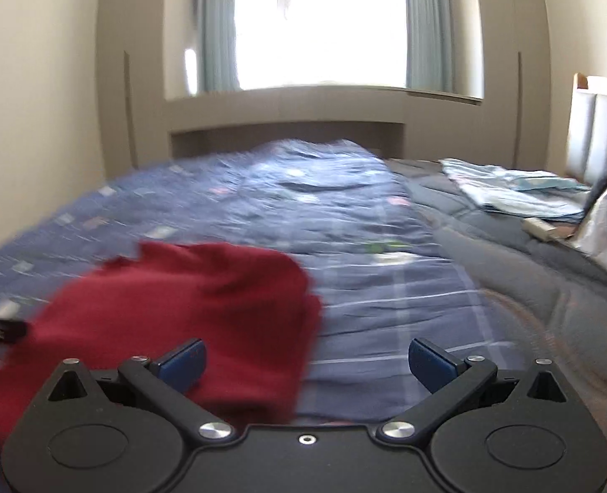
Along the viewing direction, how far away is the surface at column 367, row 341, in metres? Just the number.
0.217
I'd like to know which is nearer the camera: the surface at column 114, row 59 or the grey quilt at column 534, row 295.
grey quilt at column 534, row 295
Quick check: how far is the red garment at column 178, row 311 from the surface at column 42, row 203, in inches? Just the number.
66.0
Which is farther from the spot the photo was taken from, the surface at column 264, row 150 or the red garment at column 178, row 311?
surface at column 264, row 150
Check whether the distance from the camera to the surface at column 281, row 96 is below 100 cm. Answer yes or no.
No
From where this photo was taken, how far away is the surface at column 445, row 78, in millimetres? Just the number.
1775
